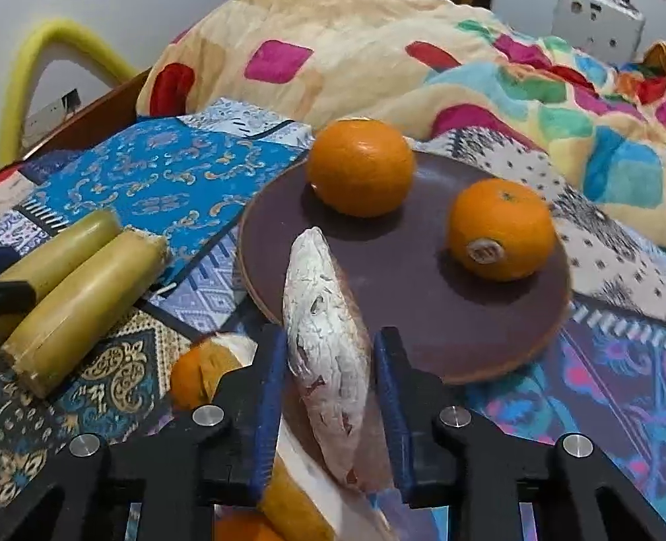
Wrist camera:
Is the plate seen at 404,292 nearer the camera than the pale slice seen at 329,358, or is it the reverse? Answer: The pale slice.
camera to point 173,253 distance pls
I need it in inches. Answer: Approx. 9.5 in.
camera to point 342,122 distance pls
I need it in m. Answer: Approx. 0.239 m.
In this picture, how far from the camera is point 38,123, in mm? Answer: Approx. 972 mm.
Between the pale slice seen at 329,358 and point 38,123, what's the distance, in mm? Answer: Approx. 1347 mm.
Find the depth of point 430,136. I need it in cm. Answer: Approx. 42.0 cm.
